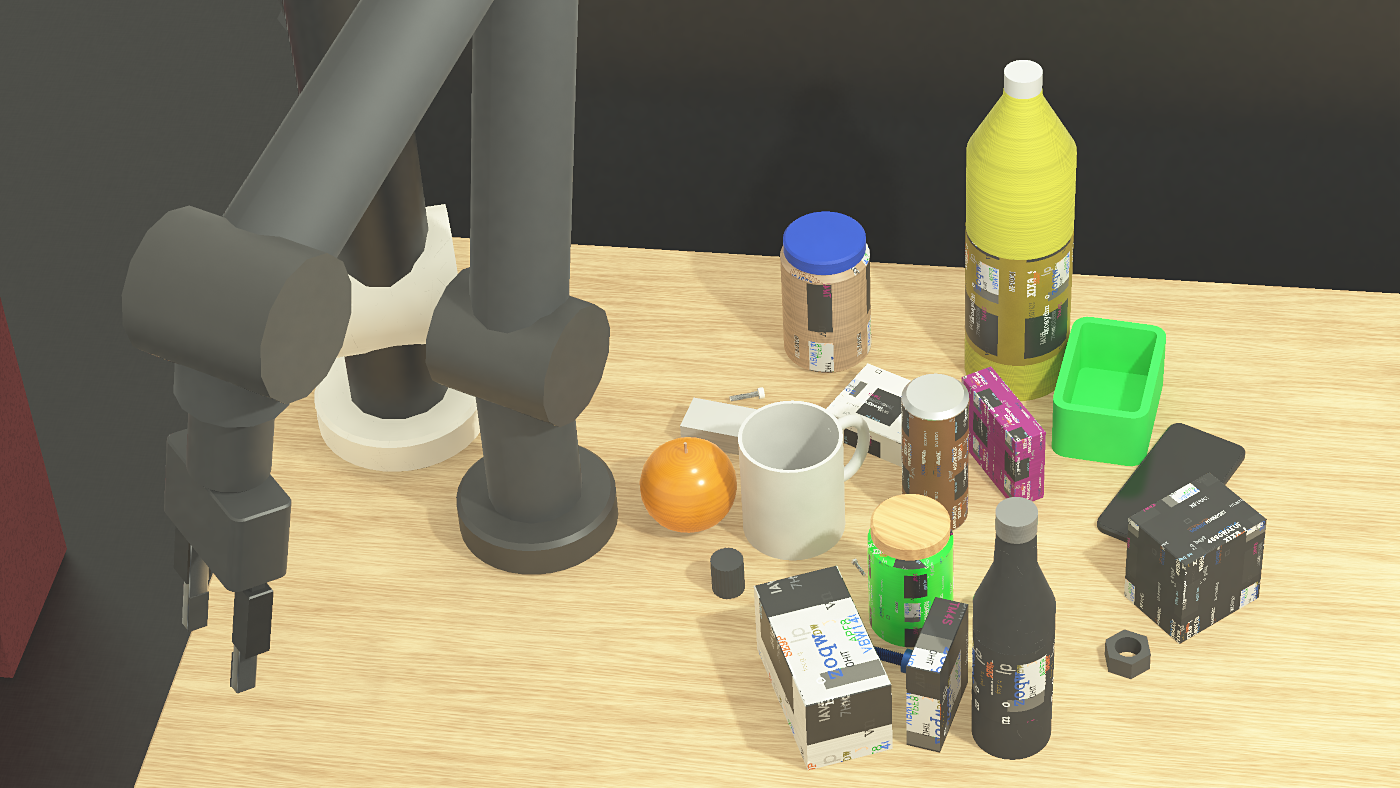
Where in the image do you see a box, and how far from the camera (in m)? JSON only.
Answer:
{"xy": [937, 674], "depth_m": 2.296}

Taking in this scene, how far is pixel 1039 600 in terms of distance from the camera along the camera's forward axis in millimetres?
2249

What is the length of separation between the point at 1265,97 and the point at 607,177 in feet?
2.061

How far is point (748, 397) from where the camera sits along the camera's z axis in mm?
2650

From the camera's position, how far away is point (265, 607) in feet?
6.857

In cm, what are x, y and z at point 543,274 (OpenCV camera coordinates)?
(-11.8, -9.0, 235.8)

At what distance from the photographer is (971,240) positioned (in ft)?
8.370

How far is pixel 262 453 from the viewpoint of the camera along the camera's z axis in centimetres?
203.8

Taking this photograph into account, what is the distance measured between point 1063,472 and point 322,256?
0.828 metres

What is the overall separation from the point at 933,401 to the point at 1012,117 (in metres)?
0.233

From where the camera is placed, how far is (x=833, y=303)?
2.613 metres

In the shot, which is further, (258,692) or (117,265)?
(117,265)

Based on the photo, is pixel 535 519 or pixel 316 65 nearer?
pixel 316 65

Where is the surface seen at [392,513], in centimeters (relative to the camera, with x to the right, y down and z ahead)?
(-25.2, 9.8, 257.4)

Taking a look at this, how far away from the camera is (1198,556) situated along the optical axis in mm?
2369

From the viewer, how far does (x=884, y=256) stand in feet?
9.923

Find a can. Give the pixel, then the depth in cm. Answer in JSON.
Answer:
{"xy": [936, 442], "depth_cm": 245.0}

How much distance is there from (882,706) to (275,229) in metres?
0.630
